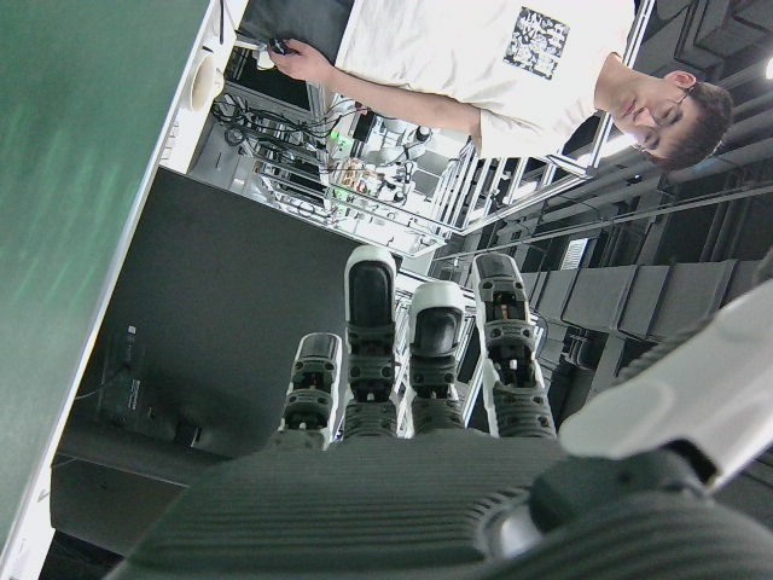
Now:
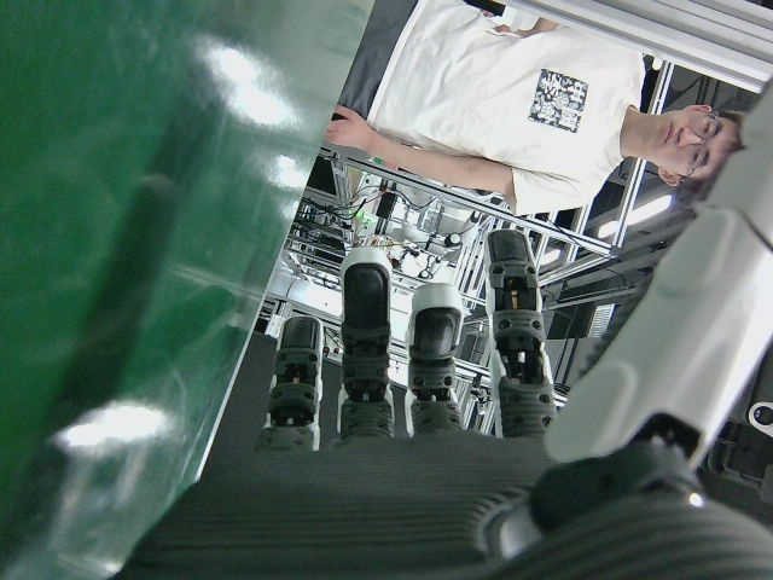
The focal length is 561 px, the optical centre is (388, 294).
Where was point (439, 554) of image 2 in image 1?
moved
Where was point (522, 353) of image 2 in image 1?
moved
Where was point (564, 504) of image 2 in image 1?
on the gripper
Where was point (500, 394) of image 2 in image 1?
moved
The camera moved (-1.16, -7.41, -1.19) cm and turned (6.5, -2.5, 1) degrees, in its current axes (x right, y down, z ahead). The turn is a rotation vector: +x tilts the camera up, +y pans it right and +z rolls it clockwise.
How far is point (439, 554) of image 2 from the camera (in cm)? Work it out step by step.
In image 1: it moved, so can't triangulate
Estimated depth ~ 9.9 cm
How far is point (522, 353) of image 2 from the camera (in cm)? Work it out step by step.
In image 1: it moved, so can't triangulate
Estimated depth ~ 19.7 cm
